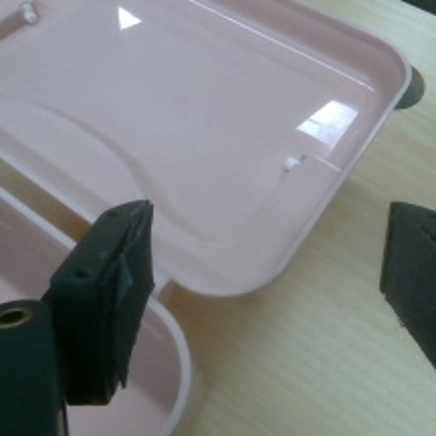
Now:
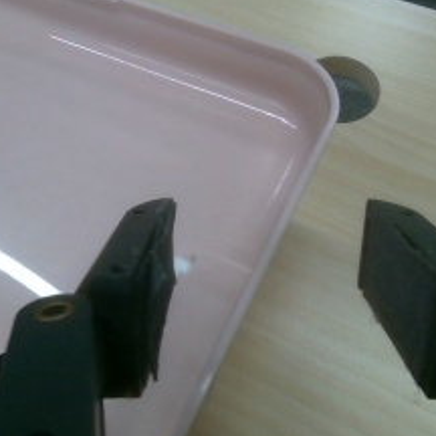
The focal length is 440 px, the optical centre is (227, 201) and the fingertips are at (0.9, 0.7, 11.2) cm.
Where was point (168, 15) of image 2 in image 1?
out of view
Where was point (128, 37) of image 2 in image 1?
[259, 11]
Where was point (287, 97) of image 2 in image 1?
[372, 71]
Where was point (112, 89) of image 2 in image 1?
[241, 44]
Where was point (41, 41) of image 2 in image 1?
[195, 8]
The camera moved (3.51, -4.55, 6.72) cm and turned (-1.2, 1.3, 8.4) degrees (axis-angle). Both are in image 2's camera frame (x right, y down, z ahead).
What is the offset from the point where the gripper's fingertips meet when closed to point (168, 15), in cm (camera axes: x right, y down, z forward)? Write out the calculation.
Same point in image 1: out of view, so can't triangulate
Depth by eye ≈ 15.7 cm
Right of the camera = (x - centre x) × depth / focal length = (168 - 227) × 15.7 / 440 = -2.1 cm
Down from the camera = (y - centre y) × depth / focal length = (15 - 201) × 15.7 / 440 = -6.6 cm
Offset = (right, down, depth) - fingertips = (-2.1, -6.6, 15.7) - (0.9, 0.7, 11.2) = (-3.0, -7.3, 4.5) cm
Between the fingers? no
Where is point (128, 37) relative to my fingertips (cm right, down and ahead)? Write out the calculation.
Same point in image 1: (259, 11)
Lens distortion: small
Corrected for the turn = (259, 11) rotated by (1.2, -1.3, -8.4) degrees = (220, -2)
Parallax in x = 220 - 128 = 92 px
Pixels from centre = 220 - 227 = -7 px
Depth = (focal length × move right - pixels from centre × move ahead) / parallax = (440 × 3.51 - (-7) × 6.72) / 92 = (1544.4 - (-47.04)) / 92 = 1591.44 / 92 = 17.3 cm
Right of the camera = (x - centre x) × depth / focal length = (128 - 227) × 17.3 / 440 = -3.9 cm
Down from the camera = (y - centre y) × depth / focal length = (37 - 201) × 17.3 / 440 = -6.4 cm
Offset = (right, down, depth) - fingertips = (-3.9, -6.4, 17.3) - (0.9, 0.7, 11.2) = (-4.8, -7.1, 6.1) cm
Between the fingers? no
